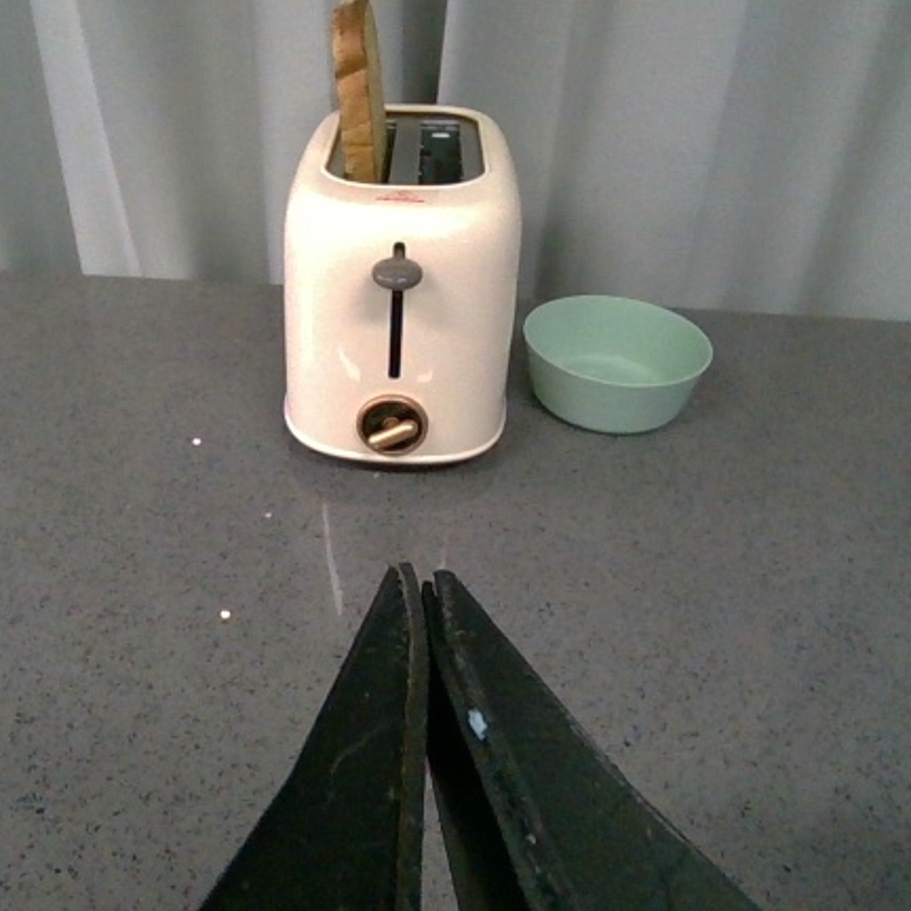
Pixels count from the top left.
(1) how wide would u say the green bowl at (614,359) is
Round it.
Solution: Approximately 11 cm.
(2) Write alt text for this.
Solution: A dark gripper points toward a cream toaster holding a slice of bread, beside a light green bowl.
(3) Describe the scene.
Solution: A cream toaster with a slice of bread sticking out of one slot stands on a speckled grey surface, with a pale green bowl to its right. A light grey curtain hangs behind them. Two dark gripper fingers reach in from the bottom of the view.
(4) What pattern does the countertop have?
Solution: It is grey with fine dark speckles.
